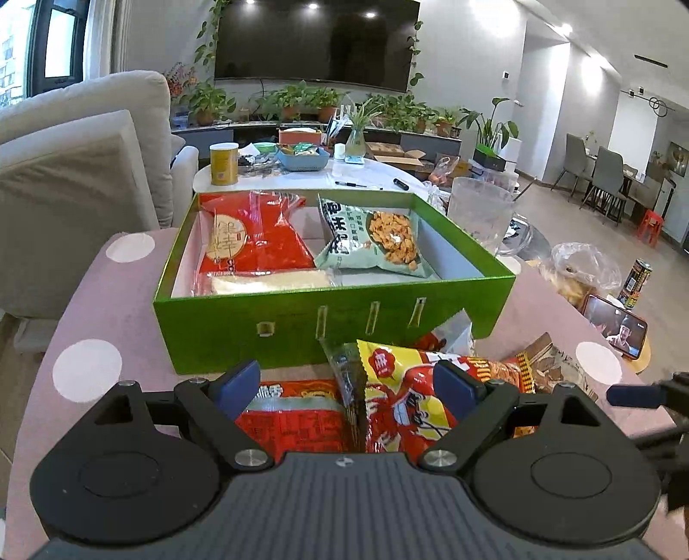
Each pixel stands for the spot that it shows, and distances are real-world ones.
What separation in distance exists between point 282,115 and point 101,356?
2345 millimetres

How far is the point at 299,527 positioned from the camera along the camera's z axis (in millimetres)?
42

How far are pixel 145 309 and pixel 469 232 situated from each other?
364 mm

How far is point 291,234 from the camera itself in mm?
310

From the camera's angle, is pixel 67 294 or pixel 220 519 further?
pixel 67 294

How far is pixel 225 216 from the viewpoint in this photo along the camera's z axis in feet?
0.993

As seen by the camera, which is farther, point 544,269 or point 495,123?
point 495,123

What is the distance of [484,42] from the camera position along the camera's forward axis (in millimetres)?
2263

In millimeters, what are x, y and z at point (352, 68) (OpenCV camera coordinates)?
(62, -1749, 2142)

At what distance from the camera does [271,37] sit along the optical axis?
5.905 feet

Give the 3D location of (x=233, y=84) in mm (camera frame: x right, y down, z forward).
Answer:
(-830, -1521, 1952)

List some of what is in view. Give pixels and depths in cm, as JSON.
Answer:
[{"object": "red bag", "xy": [254, 237], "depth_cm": 30.1}, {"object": "flat red packet", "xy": [297, 427], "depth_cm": 16.6}, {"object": "yellow noodle-snack bag", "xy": [405, 401], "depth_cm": 16.5}, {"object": "green box", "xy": [327, 319], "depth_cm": 21.8}, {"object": "pink counter", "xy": [129, 310], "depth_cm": 25.8}, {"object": "pale green bag", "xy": [375, 241], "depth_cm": 33.2}]

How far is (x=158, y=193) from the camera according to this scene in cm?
54.0

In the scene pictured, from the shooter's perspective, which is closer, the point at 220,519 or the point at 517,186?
the point at 220,519

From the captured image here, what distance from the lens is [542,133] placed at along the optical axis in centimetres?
325.4

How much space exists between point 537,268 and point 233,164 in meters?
0.830

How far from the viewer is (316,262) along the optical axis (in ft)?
1.032

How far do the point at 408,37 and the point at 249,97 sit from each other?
1427 millimetres
